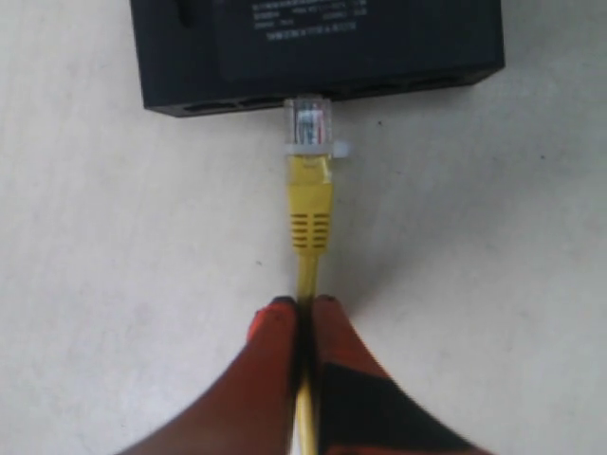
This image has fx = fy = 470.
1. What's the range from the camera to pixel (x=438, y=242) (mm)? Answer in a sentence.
The z-distance from the camera to pixel (x=438, y=242) is 128 millimeters.
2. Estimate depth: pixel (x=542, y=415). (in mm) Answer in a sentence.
From the lens, pixel (x=542, y=415) is about 130 millimeters away.
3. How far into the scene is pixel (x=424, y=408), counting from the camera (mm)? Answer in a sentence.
From where the picture was taken, pixel (x=424, y=408) is about 132 millimeters away.
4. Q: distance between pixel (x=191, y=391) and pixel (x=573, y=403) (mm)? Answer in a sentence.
The distance of pixel (x=191, y=391) from pixel (x=573, y=403) is about 107 millimeters.
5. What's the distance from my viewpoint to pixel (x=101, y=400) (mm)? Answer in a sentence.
In this image, the depth of pixel (x=101, y=400) is roughly 141 millimeters.
